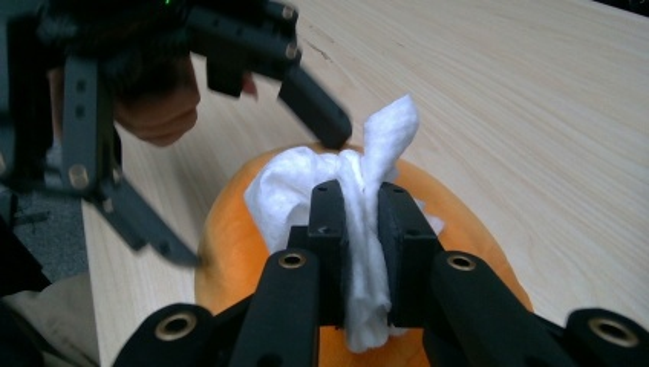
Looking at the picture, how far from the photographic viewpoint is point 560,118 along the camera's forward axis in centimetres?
27.8

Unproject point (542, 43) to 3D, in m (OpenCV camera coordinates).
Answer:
(0.236, -0.151, 0.357)

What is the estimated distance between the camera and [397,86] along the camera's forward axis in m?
0.324

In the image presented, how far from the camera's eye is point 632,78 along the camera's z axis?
0.305m

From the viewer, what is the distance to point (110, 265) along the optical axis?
21.7cm

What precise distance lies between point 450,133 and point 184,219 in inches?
8.62

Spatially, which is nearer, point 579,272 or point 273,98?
point 579,272

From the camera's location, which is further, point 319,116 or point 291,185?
point 319,116

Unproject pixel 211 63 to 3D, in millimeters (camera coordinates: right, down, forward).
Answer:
(-53, -57, 156)

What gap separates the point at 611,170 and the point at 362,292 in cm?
25.9

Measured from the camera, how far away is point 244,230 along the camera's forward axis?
0.104 metres

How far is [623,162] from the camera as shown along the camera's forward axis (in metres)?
0.242

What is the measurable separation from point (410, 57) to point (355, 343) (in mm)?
340

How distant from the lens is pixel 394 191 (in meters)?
0.093

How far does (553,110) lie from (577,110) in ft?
0.064

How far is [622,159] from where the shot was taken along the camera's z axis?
0.801 feet

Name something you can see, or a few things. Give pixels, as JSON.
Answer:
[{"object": "white wipe", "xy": [360, 190]}]

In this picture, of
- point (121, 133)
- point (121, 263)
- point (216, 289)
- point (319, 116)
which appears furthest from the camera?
point (121, 133)
